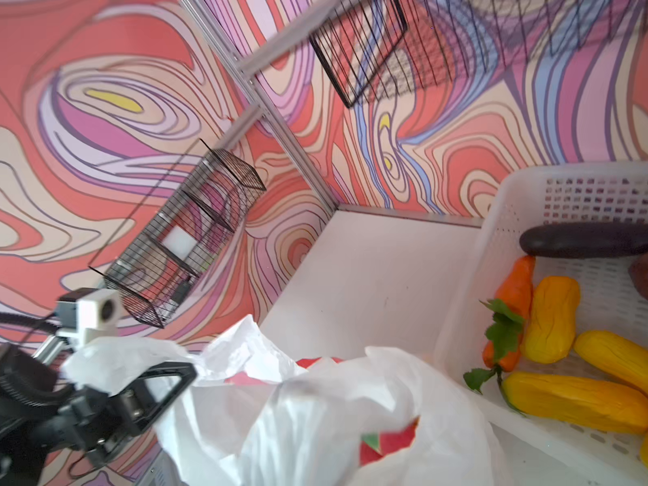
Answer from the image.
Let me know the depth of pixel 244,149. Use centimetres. It's about 71.8 centimetres away.
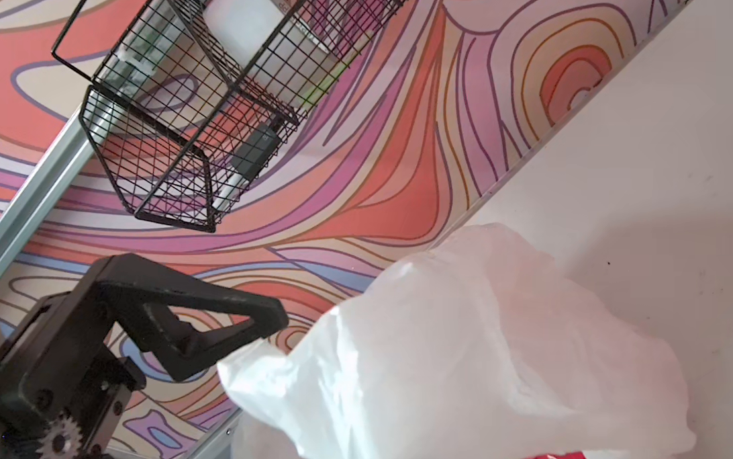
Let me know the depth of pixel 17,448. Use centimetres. It's about 17.3 centimetres away.
